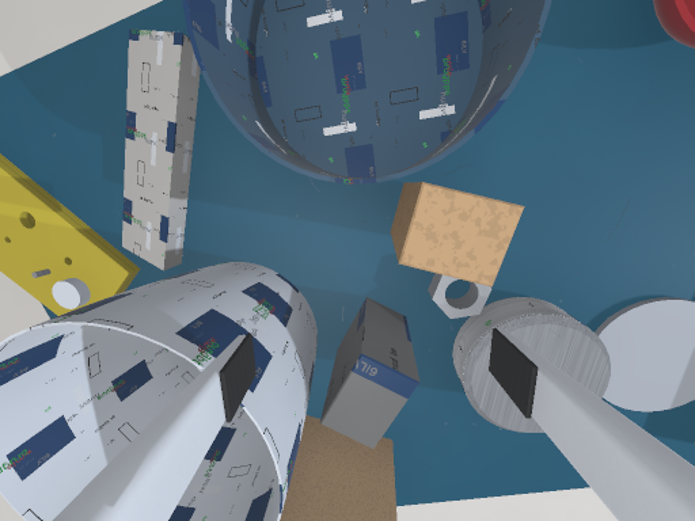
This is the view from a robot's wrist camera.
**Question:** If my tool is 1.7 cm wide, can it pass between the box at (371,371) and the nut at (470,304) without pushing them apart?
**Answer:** Yep.

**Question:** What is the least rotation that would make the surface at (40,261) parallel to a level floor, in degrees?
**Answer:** 1

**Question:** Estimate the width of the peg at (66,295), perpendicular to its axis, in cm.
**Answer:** 2.2

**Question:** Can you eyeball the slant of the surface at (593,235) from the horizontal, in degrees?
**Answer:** 0

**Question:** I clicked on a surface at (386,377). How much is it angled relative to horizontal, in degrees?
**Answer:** 0

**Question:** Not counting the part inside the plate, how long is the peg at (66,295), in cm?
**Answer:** 0.8

